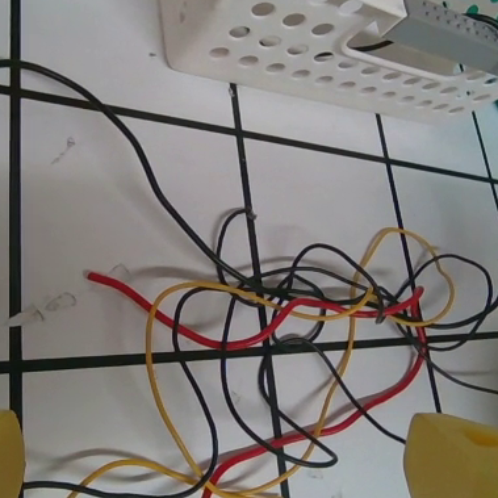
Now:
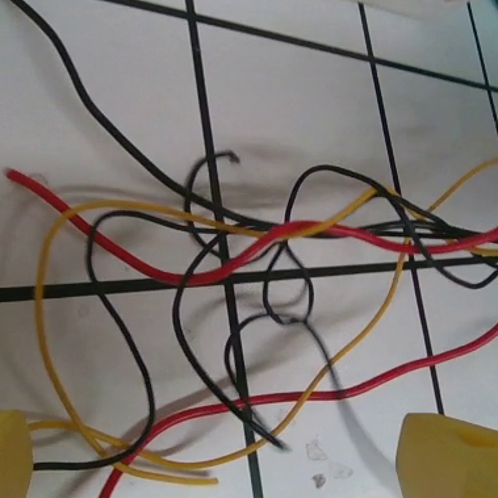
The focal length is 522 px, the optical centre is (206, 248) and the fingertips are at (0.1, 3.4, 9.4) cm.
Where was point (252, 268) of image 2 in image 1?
[285, 340]
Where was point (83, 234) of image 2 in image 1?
[152, 312]
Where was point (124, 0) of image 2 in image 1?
[186, 123]
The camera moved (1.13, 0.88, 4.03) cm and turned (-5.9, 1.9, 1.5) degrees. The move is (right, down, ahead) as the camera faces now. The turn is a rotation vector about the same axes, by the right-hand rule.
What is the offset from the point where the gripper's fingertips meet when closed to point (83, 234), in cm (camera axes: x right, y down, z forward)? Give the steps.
Match in image 1: (152, 312)
Lens distortion: small
Without the rotation = (152, 312) rotated by (5.9, -1.9, -1.5) degrees = (136, 260)
Parallax in x = 136 - 83 = 53 px
Pixels from centre = 136 - 206 = -70 px
Depth = (focal length * move right - pixels from centre * move ahead) / parallax = (522 * 1.13 - (-70) * 4.03) / 53 = (589.86 - (-282.1)) / 53 = 871.96 / 53 = 16.5 cm
Right of the camera = (x - centre x) * depth / focal length = (83 - 206) * 16.5 / 522 = -3.9 cm
Down from the camera = (y - centre y) * depth / focal length = (234 - 248) * 16.5 / 522 = -0.4 cm
Offset = (right, down, depth) - fingertips = (-3.9, -0.4, 16.5) - (0.1, 3.4, 9.4) = (-4.0, -3.8, 7.1) cm
Between the fingers? no
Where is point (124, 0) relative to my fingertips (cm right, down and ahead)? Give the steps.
Match in image 1: (186, 123)
Lens distortion: small
Without the rotation = (186, 123) rotated by (5.9, -1.9, -1.5) degrees = (164, 65)
Parallax in y = 65 - 0 = 65 px
Pixels from centre = 65 - 248 = -183 px
Depth = (focal length * move down - pixels from centre * move ahead) / parallax = (522 * 0.88 - (-183) * 4.03) / 65 = (459.36 - (-737.49)) / 65 = 1196.85 / 65 = 18.4 cm
Right of the camera = (x - centre x) * depth / focal length = (124 - 206) * 18.4 / 522 = -2.9 cm
Down from the camera = (y - centre y) * depth / focal length = (0 - 248) * 18.4 / 522 = -8.7 cm
Offset = (right, down, depth) - fingertips = (-2.9, -8.7, 18.4) - (0.1, 3.4, 9.4) = (-3.0, -12.1, 9.0) cm
Between the fingers? no
